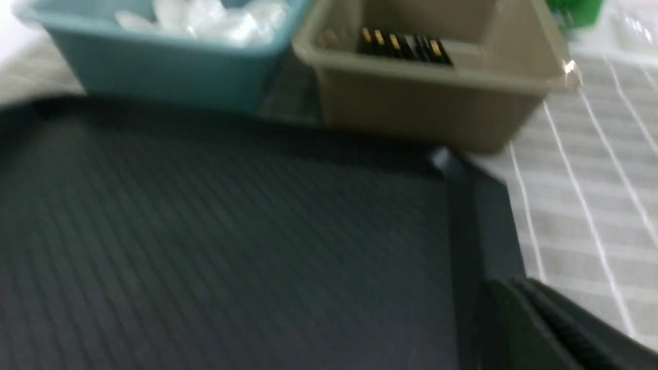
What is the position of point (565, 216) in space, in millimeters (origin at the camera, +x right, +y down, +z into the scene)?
(181, 19, 375)

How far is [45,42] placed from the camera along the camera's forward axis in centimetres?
54.0

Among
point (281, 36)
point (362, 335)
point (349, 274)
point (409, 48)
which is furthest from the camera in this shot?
point (409, 48)

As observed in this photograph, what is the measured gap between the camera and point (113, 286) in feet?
0.96

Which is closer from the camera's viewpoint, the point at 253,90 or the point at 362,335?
the point at 362,335

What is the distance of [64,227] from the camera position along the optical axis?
12.89 inches

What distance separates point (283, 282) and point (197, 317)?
2.23 inches

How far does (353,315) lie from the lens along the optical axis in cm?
28.7

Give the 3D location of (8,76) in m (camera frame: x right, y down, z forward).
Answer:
(-0.340, -0.121, 0.482)

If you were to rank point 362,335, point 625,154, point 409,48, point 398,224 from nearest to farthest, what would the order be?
point 362,335 → point 398,224 → point 625,154 → point 409,48

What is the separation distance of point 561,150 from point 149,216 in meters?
0.37

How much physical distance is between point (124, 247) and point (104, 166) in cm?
9.8

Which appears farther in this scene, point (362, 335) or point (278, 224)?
point (278, 224)

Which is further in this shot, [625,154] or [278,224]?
[625,154]

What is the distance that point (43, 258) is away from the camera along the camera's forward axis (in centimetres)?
30.6

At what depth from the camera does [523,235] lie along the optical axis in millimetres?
356

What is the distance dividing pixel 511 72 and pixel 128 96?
39.4 centimetres

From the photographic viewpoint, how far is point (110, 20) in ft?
1.60

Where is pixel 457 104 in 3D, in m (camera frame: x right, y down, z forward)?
(0.096, -0.072, 0.376)

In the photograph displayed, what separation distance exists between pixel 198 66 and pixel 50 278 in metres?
0.20

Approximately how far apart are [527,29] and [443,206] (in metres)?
0.25

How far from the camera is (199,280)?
0.987 feet

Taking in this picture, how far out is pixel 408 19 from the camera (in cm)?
59.8
